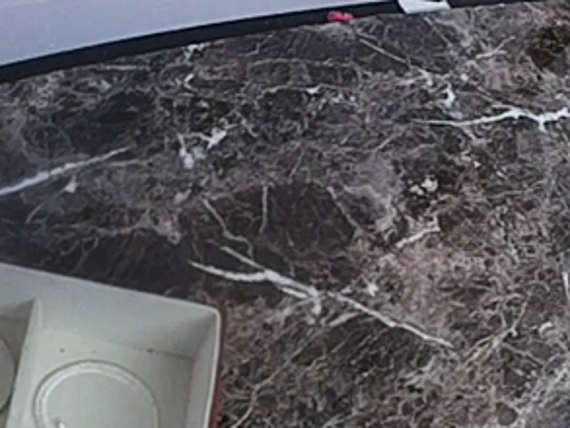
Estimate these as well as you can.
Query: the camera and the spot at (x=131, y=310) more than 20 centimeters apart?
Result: Yes.
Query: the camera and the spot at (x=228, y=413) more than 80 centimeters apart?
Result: No.
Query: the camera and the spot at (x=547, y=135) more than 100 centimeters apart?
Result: No.
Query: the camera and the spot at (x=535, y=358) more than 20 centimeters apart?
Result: Yes.
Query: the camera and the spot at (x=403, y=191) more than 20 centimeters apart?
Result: Yes.
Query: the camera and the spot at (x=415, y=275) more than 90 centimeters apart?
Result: No.
